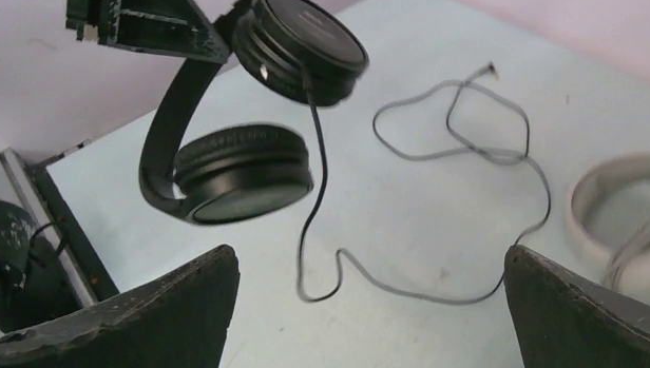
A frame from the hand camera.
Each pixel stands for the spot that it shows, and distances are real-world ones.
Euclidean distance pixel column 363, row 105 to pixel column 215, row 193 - 18.1 inches.
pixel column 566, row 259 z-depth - 17.7 inches.
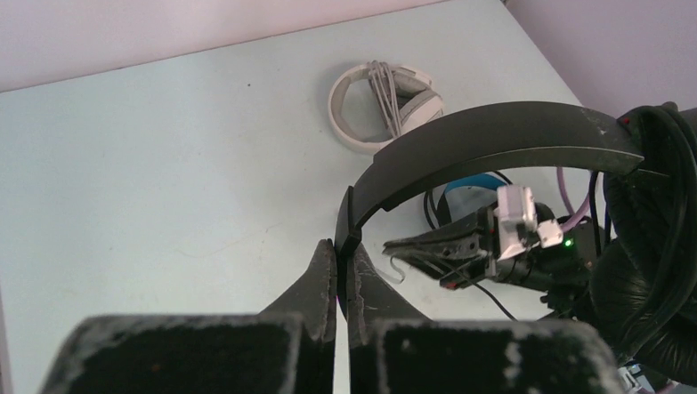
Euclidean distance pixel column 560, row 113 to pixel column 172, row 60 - 30.4 inches.
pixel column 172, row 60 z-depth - 28.5 inches.
